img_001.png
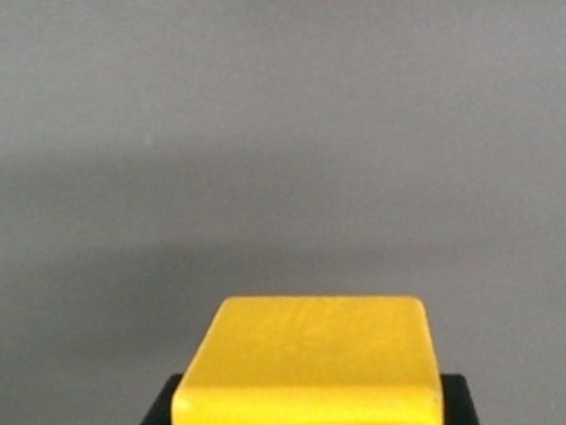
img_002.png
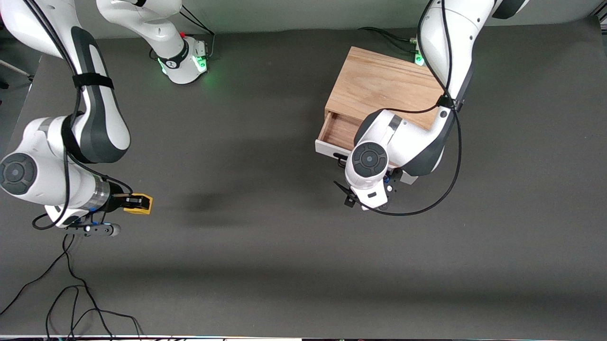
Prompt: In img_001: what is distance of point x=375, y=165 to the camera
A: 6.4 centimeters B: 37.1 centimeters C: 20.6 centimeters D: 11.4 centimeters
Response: B

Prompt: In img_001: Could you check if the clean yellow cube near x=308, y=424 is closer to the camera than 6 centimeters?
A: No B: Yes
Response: A

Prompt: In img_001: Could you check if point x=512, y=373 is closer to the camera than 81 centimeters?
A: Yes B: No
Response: A

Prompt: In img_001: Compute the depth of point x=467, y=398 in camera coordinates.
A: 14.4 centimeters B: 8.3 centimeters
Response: A

